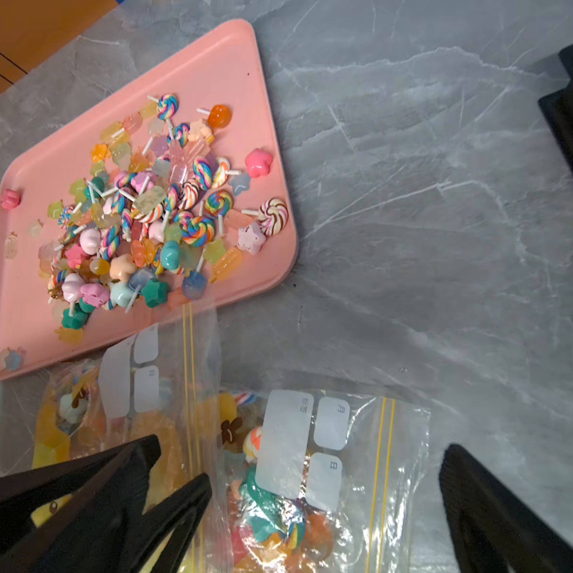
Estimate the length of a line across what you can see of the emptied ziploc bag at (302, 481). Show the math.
Physical size ≈ 11.7 cm
Opposite edges: (228, 481), (418, 481)
Size in pixels = 418 - 228 = 190 px
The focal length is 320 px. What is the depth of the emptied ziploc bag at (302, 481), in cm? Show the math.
Depth = focal length * physical size / size in pixels = 320 * 11.7 / 190 = 19.7 cm
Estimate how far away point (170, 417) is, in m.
0.22
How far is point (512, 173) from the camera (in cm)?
20.8
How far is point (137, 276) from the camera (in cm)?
29.1
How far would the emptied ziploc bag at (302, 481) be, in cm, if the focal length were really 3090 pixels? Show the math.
Depth = focal length * physical size / size in pixels = 3090 * 11.7 / 190 = 190.3 cm
